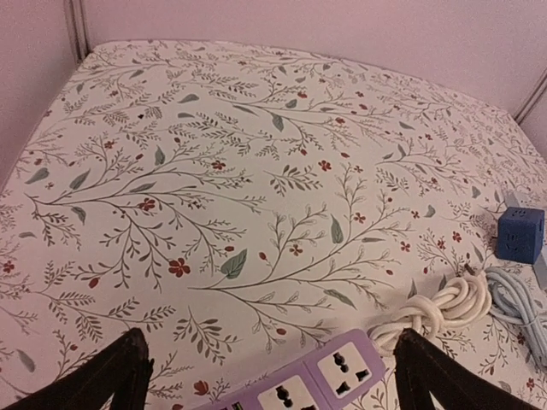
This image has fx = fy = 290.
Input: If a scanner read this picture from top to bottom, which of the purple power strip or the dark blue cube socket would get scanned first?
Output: the dark blue cube socket
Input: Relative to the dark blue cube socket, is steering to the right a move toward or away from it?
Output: toward
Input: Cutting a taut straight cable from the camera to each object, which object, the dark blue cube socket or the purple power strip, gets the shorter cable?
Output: the purple power strip
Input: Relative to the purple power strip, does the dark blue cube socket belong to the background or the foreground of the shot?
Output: the background
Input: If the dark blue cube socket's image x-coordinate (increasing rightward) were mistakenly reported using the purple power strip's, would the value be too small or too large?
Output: too small
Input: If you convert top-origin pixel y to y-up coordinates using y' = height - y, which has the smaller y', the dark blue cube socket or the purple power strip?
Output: the purple power strip
